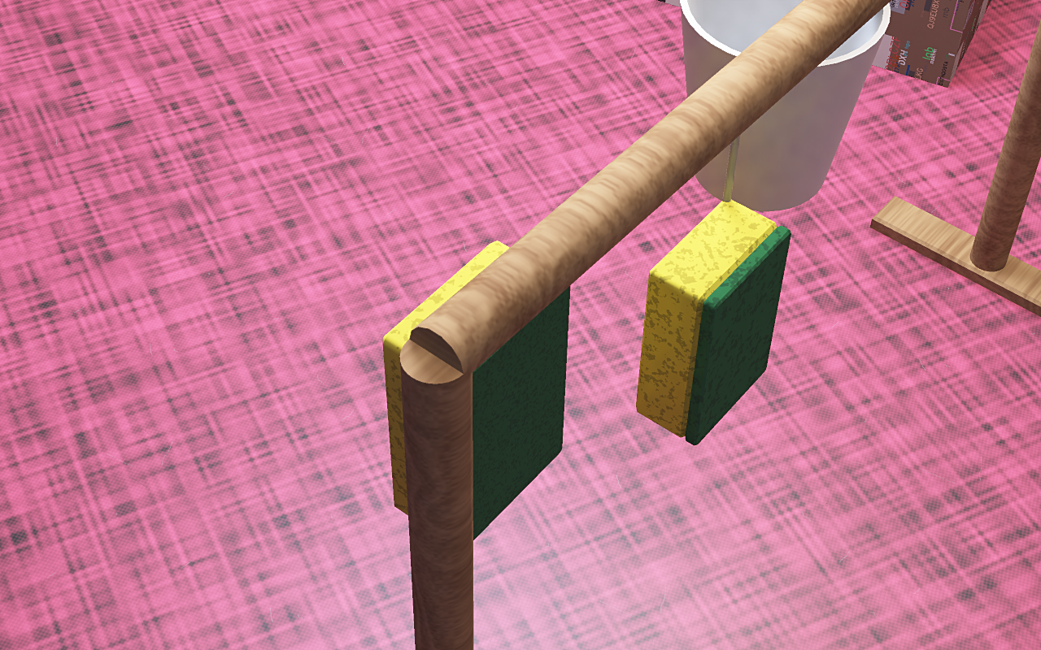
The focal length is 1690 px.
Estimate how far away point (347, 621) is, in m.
0.938
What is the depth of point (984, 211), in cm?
109.0
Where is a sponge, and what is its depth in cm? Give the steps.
Location: (710, 319)
Edges: (685, 440), (729, 201)
Size in the image = sqrt((729 - 685)**2 + (440 - 201)**2) = 243 px
Real size ~ 10.4 cm
Depth = focal length * real size / size in the image = 1690 * 10.4 / 243 = 72.3 cm
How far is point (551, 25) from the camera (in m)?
1.304
